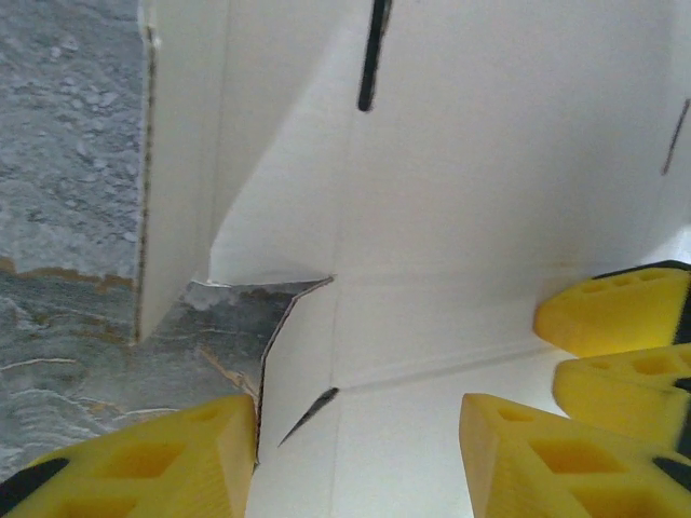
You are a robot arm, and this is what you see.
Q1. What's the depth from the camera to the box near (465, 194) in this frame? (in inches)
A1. 6.3

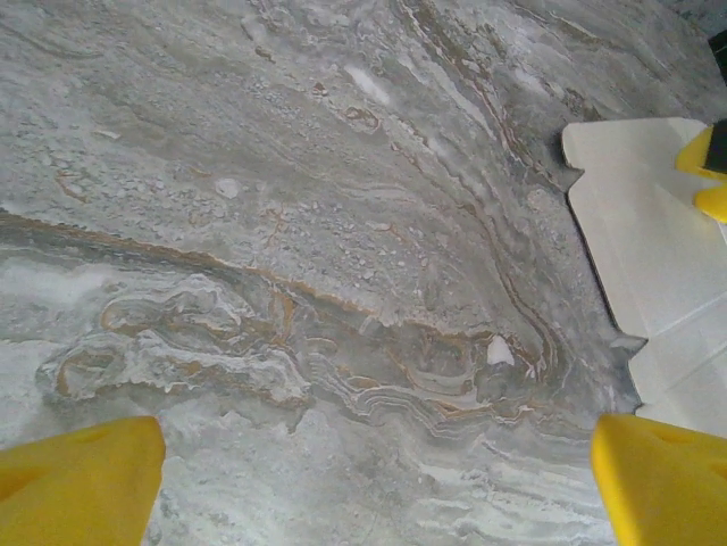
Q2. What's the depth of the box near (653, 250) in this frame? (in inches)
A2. 14.9

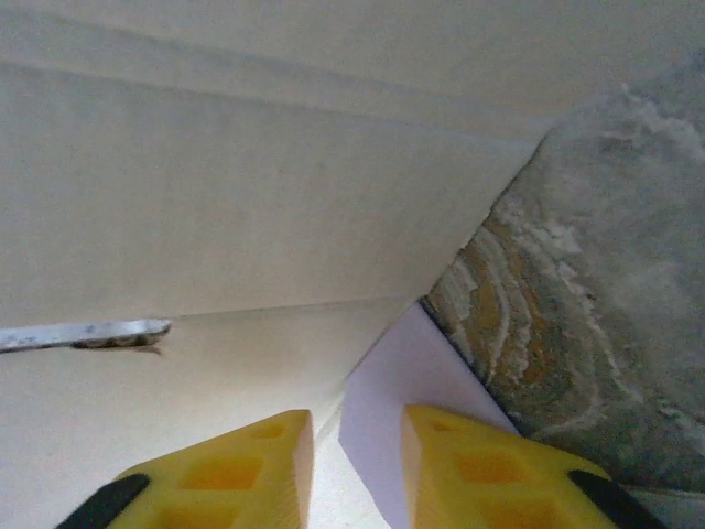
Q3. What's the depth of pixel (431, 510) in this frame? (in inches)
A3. 2.6

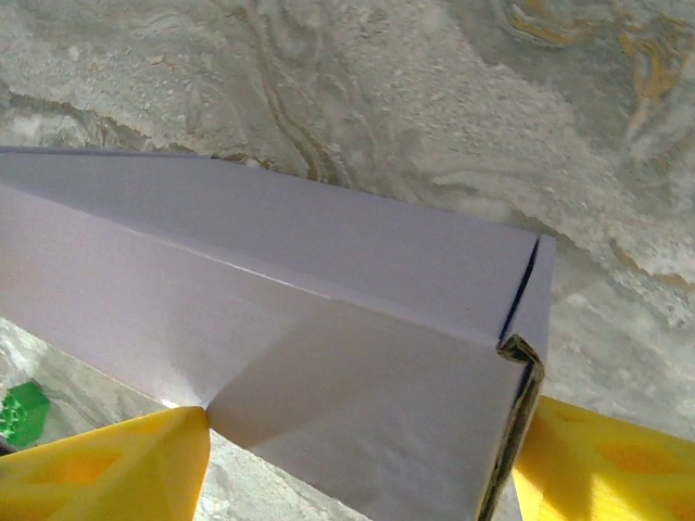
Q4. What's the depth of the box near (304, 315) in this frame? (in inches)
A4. 2.9

